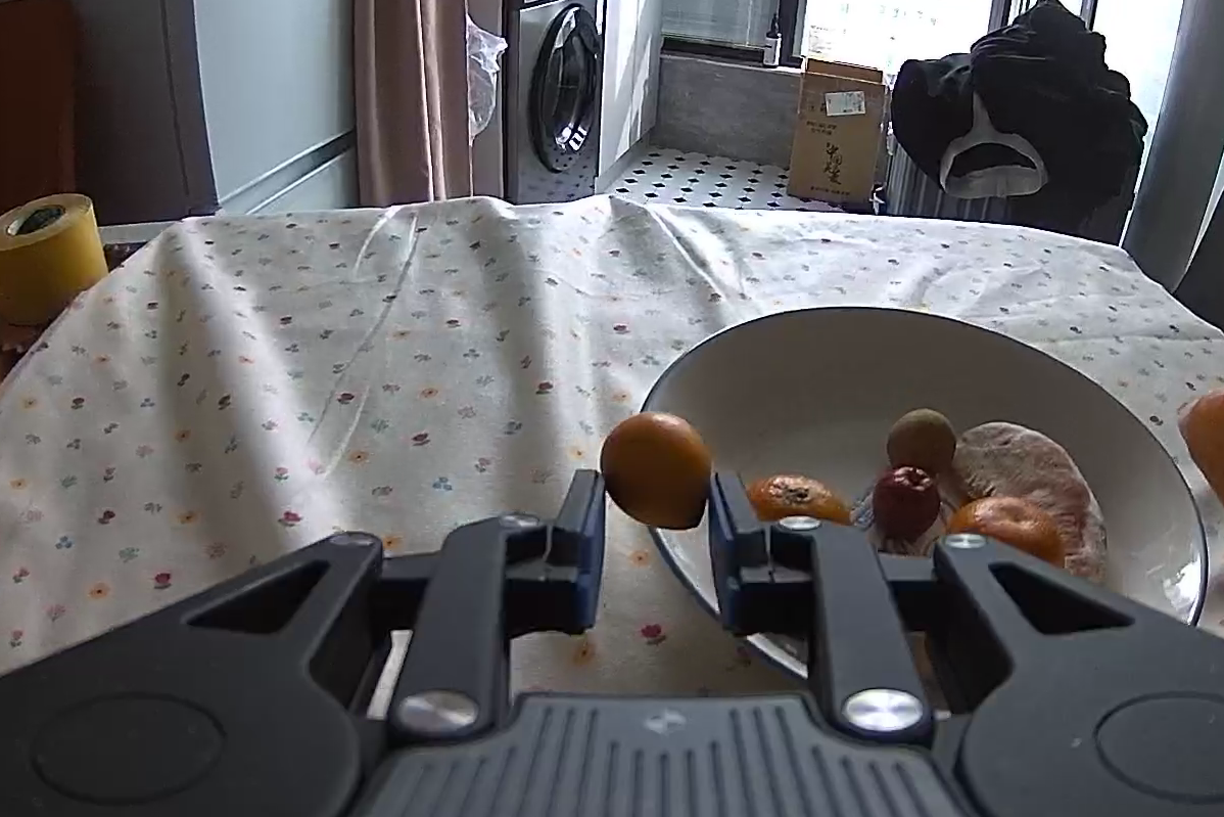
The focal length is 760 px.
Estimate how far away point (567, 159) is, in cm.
201.6
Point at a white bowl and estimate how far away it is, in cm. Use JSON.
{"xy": [808, 390], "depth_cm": 30.7}
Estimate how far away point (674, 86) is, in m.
2.848
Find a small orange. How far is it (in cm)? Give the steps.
Pixel: (655, 458)
Edges: (644, 523), (666, 413)
Size in pixels = √((666 − 644)² + (523 − 413)²) = 112 px
Actual size ≈ 2.2 cm
Distance from the camera = focal length × actual size / size in pixels = 760 × 2.2 / 112 = 14.9 cm
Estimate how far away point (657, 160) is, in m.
2.771
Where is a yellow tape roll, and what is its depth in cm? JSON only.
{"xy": [42, 251], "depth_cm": 32.2}
